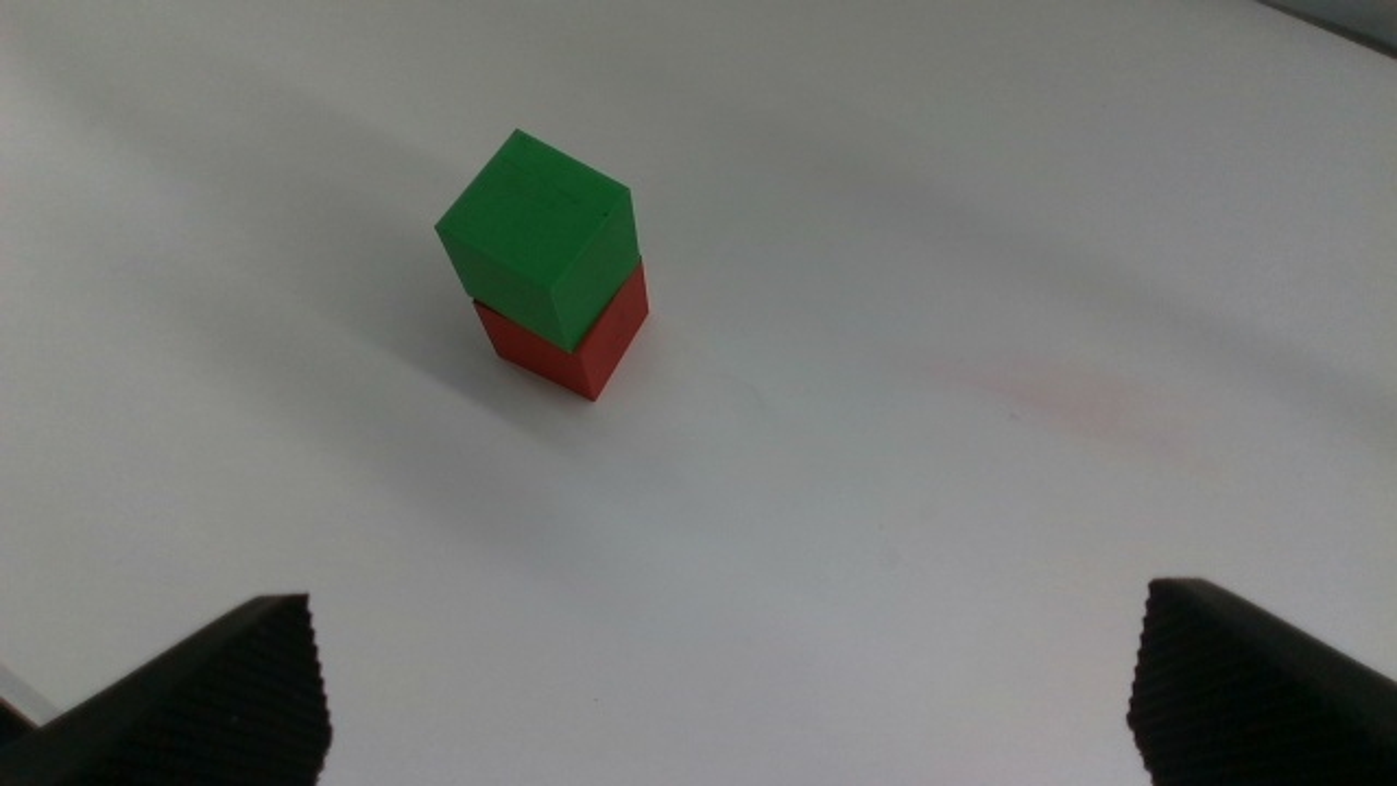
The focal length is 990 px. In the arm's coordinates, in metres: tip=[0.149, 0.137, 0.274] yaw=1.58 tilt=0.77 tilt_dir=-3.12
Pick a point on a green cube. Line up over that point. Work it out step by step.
Green cube: pixel (535, 232)
Where the gripper would land: (723, 771)
Gap right in the image ≈ -0.066 m
Gap up in the image ≈ 0.167 m
Image right, in the arm's axes = (cos(yaw), sin(yaw)) = (cos(1.58), sin(1.58)) = (-0.009, 1.000)
Image up, in the arm's axes = (-sin(yaw), cos(yaw)) = (-1.000, -0.009)
Move = gap right × image right + gap up × image up = -0.066 × (-0.009, 1.000) + 0.167 × (-1.000, -0.009) = (-0.166, -0.068) m
New position = tip + move = (0.149, 0.137) + (-0.166, -0.068) = (-0.017, 0.069) m
Length of the move = √((-0.166)² + (-0.068)²) = 0.179 m
Already lined up (within 0.02 m)? 0.179 ≥ 0.02, so no
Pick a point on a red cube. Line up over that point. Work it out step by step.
Red cube: pixel (572, 348)
Where the gripper would land: (723, 771)
Gap right in the image ≈ -0.060 m
Gap up in the image ≈ 0.149 m
Image right, in the arm's axes = (cos(yaw), sin(yaw)) = (cos(1.58), sin(1.58)) = (-0.009, 1.000)
Image up, in the arm's axes = (-sin(yaw), cos(yaw)) = (-1.000, -0.009)
Move = gap right × image right + gap up × image up = -0.060 × (-0.009, 1.000) + 0.149 × (-1.000, -0.009) = (-0.148, -0.061) m
New position = tip + move = (0.149, 0.137) + (-0.148, -0.061) = (0.001, 0.076) m
Length of the move = √((-0.148)² + (-0.061)²) = 0.160 m
Already lined up (within 0.02 m)? 0.160 ≥ 0.02, so no
